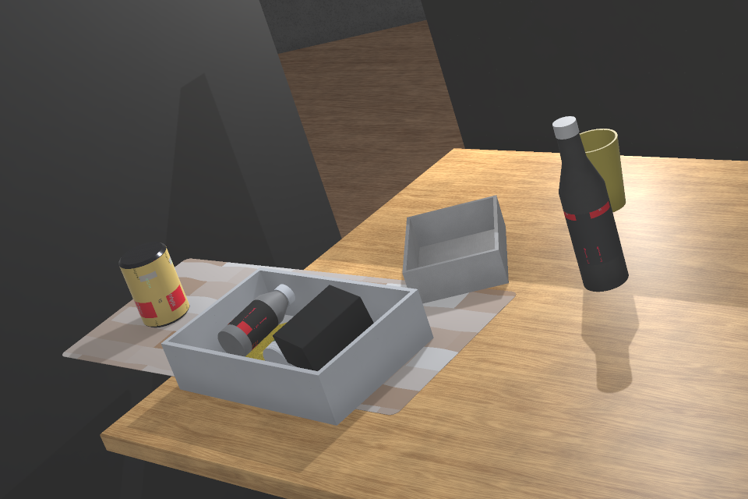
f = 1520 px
**The box at [322, 328] less wide than 0.1 metres? Format: JSON**
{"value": true}

**For my lab report, what is the width of the can? (Unit: m) Format: JSON**
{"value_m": 0.07}

**Give me a length estimate for the box at [322, 328]. (Unit: m) Format: JSON**
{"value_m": 0.12}

